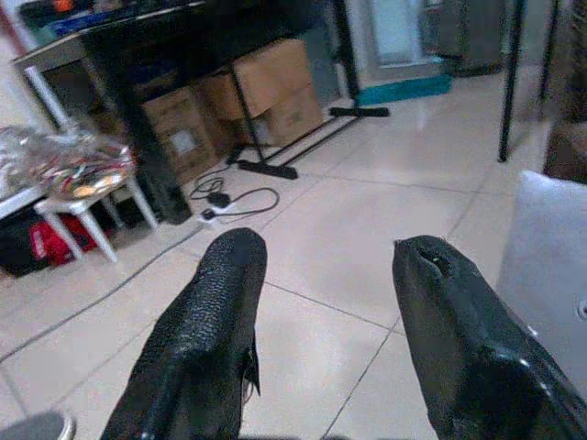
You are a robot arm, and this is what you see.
Query: distance camera point (38, 74)
Result: About 126.0 centimetres
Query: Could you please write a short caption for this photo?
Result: A gripper's two dark fingers reach out over a tiled floor in a cluttered room.
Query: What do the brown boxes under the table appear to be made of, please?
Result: Cardboard
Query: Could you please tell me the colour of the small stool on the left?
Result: White
